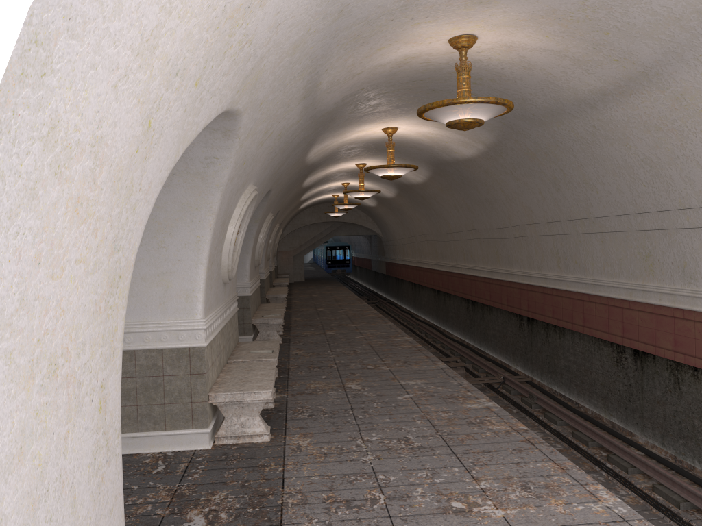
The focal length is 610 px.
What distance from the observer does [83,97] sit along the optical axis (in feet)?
6.09

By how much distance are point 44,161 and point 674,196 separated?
23.4 feet

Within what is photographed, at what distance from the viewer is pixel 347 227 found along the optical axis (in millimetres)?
32944

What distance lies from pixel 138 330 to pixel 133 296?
32 cm

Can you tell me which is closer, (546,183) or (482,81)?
(482,81)

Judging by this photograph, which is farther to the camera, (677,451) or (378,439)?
(677,451)

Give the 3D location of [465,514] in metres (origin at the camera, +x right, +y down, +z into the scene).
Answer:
(0.79, 1.73, 4.20)

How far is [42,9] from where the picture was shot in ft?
4.75

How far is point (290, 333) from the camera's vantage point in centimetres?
1317

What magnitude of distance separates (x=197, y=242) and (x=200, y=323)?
77cm

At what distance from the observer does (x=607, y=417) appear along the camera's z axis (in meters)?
9.58

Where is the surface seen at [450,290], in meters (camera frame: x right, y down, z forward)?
(3.04, 0.85, 18.53)

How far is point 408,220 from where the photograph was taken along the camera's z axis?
22.5m

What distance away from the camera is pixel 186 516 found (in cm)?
430

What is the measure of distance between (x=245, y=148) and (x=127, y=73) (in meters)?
3.35

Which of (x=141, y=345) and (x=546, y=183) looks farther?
(x=546, y=183)

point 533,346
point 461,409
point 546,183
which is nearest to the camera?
point 461,409

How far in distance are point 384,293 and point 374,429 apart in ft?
87.7

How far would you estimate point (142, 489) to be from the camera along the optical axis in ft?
15.8

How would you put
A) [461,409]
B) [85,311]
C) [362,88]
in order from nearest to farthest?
[85,311], [461,409], [362,88]

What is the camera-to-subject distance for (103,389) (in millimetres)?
2715

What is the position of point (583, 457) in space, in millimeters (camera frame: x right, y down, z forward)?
(3174, 2658, 8315)

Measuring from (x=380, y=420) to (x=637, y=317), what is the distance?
427 centimetres
